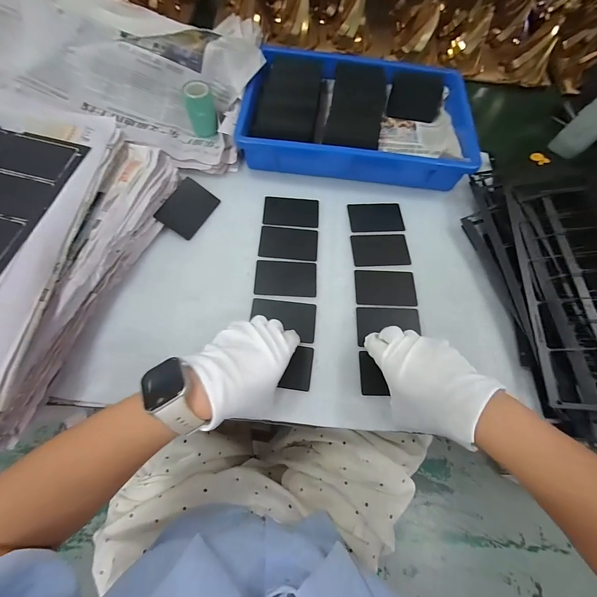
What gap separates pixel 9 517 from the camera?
8.13 inches

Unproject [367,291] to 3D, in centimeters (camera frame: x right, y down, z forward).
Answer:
(9.6, -0.9, 39.8)

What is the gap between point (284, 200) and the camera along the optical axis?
1.465ft

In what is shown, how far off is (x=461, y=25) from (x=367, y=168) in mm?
454

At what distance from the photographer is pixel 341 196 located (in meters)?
0.46

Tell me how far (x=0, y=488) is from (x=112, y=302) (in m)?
0.20

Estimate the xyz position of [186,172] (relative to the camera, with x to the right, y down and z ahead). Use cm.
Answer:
(-16.7, -18.8, 42.6)

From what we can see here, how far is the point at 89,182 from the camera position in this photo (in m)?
0.35

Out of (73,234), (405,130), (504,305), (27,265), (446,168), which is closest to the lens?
(27,265)

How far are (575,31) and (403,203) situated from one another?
62.5 centimetres

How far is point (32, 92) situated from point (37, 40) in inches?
6.61

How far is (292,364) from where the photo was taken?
1.142 ft

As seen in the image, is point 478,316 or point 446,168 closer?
point 478,316

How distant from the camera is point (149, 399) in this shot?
0.23 m

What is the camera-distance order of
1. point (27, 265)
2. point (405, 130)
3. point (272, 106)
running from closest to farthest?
1. point (27, 265)
2. point (272, 106)
3. point (405, 130)

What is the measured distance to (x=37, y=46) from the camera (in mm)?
474

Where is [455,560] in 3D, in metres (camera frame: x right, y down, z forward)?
(0.491, 0.819, 0.894)

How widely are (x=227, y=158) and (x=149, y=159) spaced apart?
11.5cm

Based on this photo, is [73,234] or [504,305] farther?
[504,305]

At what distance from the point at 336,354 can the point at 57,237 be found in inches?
13.70

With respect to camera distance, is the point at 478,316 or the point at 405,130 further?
the point at 405,130

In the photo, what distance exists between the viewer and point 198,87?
42.8 cm

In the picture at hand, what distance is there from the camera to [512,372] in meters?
0.35
